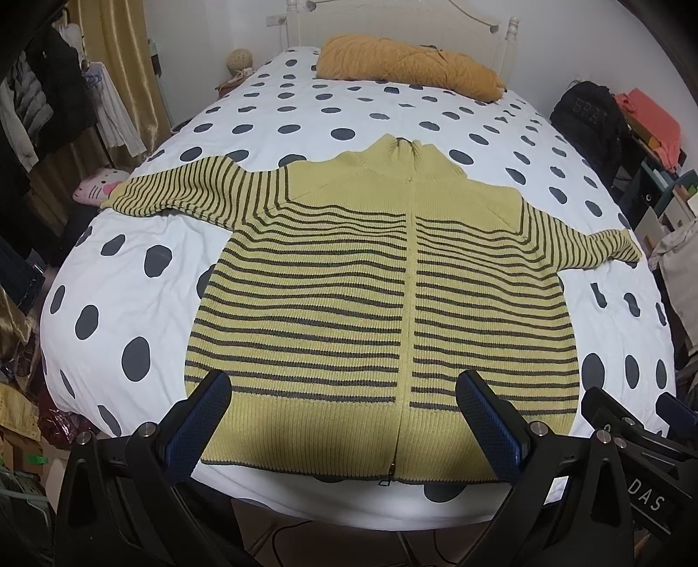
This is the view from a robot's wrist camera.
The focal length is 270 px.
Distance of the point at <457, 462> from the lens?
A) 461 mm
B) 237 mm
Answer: B
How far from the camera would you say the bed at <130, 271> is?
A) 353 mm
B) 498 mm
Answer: A
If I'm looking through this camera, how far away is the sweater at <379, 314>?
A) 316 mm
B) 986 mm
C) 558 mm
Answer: A
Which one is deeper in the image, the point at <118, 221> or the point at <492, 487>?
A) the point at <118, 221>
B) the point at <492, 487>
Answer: A
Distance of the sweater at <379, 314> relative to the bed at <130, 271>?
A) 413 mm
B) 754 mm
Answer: A
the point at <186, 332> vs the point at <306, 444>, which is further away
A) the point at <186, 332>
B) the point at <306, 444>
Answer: A
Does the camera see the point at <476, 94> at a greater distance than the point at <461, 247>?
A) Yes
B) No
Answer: A
